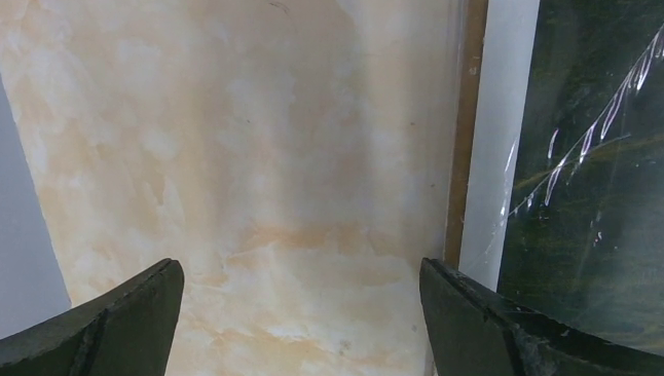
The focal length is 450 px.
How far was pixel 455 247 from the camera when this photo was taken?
5.75 inches

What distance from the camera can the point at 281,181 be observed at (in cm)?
16.2

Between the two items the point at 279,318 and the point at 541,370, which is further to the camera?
the point at 279,318

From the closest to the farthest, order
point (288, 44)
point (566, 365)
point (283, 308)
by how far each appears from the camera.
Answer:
1. point (566, 365)
2. point (288, 44)
3. point (283, 308)

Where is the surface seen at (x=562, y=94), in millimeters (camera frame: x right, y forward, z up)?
(60, 122, 25)

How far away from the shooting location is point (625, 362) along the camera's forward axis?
0.066 meters

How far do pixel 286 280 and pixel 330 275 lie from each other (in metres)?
0.020

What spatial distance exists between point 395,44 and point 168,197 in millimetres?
111

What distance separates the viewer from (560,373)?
0.231 feet

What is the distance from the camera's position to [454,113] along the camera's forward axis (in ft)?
0.443

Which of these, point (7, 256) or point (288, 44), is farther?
point (7, 256)

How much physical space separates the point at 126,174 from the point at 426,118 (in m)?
0.130

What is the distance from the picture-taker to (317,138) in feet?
0.501

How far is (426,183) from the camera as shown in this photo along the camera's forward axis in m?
0.144

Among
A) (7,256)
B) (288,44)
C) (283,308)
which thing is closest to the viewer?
(288,44)

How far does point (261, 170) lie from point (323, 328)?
0.221 feet

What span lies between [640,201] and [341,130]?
0.282 ft

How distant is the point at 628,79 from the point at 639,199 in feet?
0.104

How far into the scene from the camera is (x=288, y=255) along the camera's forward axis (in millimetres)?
171

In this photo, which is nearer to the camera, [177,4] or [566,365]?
[566,365]

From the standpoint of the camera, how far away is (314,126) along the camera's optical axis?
5.99 inches

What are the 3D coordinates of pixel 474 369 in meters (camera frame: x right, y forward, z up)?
(0.033, 0.104, -0.042)

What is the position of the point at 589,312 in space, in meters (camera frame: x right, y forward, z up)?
(0.076, 0.135, -0.037)
